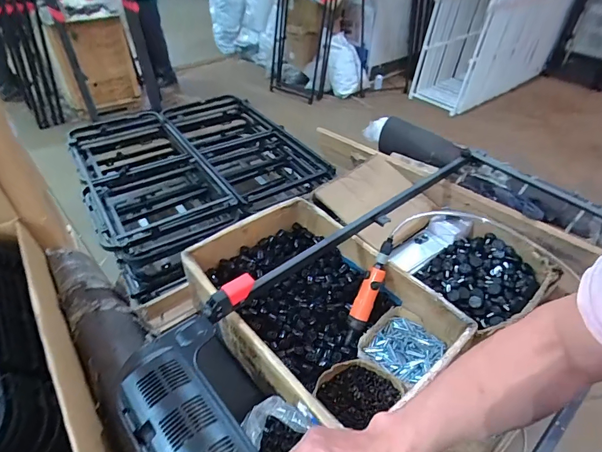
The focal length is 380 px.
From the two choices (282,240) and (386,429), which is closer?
(386,429)

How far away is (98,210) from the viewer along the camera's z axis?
171.6 cm

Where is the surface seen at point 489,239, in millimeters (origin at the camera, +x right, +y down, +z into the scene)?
(478, 35, 975)

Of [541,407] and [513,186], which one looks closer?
[541,407]

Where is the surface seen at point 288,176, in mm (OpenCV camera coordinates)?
(-78, -317, 2474)

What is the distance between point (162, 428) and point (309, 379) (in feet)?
1.047

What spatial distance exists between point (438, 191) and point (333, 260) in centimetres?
35.3

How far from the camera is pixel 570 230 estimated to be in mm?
918

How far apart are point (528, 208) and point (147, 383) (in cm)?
91.2

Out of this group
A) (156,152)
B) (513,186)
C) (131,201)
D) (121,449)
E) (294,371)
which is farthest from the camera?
(156,152)

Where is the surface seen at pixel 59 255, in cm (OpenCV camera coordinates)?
(-50.3, 6.2, 80.1)

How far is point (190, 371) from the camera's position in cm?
55.8

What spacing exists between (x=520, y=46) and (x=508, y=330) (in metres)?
2.208

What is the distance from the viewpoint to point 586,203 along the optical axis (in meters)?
0.919

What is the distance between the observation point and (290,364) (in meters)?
0.777

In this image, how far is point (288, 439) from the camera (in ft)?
1.860

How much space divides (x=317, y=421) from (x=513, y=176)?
812 mm

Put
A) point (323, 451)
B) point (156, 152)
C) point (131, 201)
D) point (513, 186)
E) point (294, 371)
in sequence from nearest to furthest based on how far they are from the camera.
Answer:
point (323, 451) → point (294, 371) → point (513, 186) → point (131, 201) → point (156, 152)

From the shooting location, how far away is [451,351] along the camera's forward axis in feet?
2.187

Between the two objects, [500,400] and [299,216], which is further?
[299,216]

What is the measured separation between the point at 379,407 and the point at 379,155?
0.726 m

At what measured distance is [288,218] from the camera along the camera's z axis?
1.025 metres

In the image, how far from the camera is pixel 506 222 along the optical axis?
38.60 inches
